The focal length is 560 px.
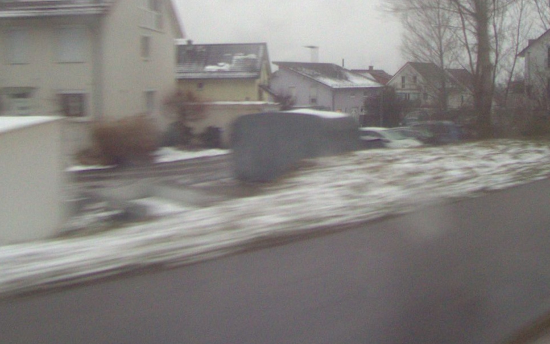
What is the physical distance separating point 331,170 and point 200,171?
12.2 metres

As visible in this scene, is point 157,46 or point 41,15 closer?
point 41,15

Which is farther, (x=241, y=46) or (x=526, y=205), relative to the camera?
(x=241, y=46)

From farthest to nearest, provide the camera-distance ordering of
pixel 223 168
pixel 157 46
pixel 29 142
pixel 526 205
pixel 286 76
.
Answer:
1. pixel 286 76
2. pixel 157 46
3. pixel 223 168
4. pixel 29 142
5. pixel 526 205

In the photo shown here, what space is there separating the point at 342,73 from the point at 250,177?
52.9 m

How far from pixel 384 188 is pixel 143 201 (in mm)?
6530

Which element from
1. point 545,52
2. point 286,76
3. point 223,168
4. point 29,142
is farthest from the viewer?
point 286,76

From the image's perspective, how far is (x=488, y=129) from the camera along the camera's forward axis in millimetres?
23042

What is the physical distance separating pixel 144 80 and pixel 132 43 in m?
2.49

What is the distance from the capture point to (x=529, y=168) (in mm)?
12476

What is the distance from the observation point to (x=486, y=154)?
15.0 metres

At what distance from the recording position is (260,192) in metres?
8.57

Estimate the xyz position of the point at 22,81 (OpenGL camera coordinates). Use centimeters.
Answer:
(-1153, 394, -2520)

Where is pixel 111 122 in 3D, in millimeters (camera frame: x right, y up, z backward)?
(-7395, 2151, -25264)

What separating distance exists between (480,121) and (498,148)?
6.53m

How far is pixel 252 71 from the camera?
49.7 metres

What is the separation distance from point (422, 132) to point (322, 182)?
14301 mm

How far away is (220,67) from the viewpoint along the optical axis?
5045 centimetres

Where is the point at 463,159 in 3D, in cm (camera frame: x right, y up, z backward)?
(442, 30, -1344)

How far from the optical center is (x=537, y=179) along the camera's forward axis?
1089cm

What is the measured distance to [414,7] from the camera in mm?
23496

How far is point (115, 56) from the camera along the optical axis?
25.6 m

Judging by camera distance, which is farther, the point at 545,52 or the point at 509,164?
the point at 545,52
